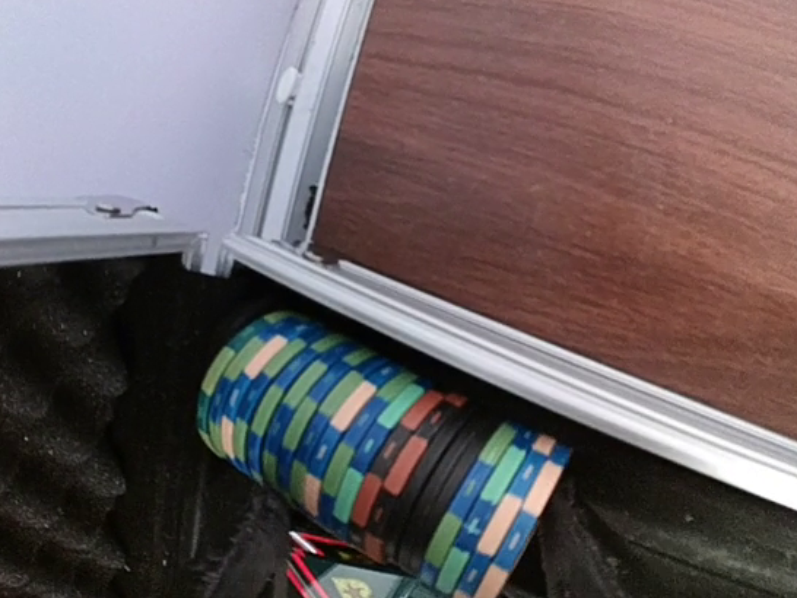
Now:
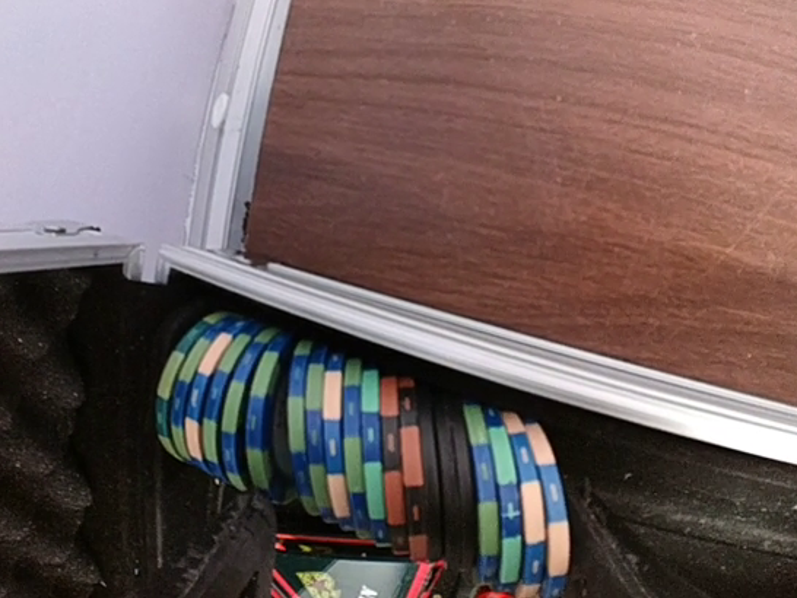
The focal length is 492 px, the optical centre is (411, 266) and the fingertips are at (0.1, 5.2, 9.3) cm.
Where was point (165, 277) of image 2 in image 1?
[228, 270]
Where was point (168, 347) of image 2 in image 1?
[221, 343]
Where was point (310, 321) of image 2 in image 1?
[376, 331]
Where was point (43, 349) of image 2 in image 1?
[87, 337]
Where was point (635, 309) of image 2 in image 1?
[721, 352]
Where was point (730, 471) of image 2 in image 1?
[777, 523]
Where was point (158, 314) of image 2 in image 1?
[216, 309]
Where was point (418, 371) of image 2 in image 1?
[481, 390]
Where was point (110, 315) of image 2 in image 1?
[162, 305]
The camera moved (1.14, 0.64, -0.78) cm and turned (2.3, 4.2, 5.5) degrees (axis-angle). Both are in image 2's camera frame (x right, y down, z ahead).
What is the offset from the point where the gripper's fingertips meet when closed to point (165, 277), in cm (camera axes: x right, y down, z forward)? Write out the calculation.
In image 1: (228, 270)
Lens distortion: significant, but it mostly cancels in the depth
With the camera's turn undone = (228, 270) rotated by (-2.3, -4.2, -5.5) degrees = (188, 310)
Parallax in y = 310 - 277 = 33 px
Pixels from centre = 310 - 266 = 44 px
Depth = (focal length * move down - pixels from centre * move ahead) / parallax = (492 * 0.64 - 44 * (-0.78)) / 33 = (314.88 - (-34.32)) / 33 = 349.2 / 33 = 10.6 cm
Right of the camera ≈ -5.8 cm
Down from the camera ≈ 0.3 cm
Offset = (right, down, depth) - fingertips = (-5.8, 0.3, 10.6) - (0.1, 5.2, 9.3) = (-5.9, -4.9, 1.3) cm
Between the fingers? no
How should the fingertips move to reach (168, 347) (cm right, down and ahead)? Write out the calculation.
In image 1: (221, 343)
Lens distortion: significant, but it mostly cancels in the depth
With the camera's turn undone = (221, 343) rotated by (-2.3, -4.2, -5.5) degrees = (186, 387)
Parallax in y = 387 - 347 = 40 px
Pixels from centre = 387 - 266 = 121 px
Depth = (focal length * move down - pixels from centre * move ahead) / parallax = (492 * 0.64 - 121 * (-0.78)) / 40 = (314.88 - (-94.38)) / 40 = 409.26 / 40 = 10.2 cm
Right of the camera ≈ -5.5 cm
Down from the camera ≈ 1.9 cm
Offset = (right, down, depth) - fingertips = (-5.5, 1.9, 10.2) - (0.1, 5.2, 9.3) = (-5.6, -3.3, 0.9) cm
Between the fingers? no
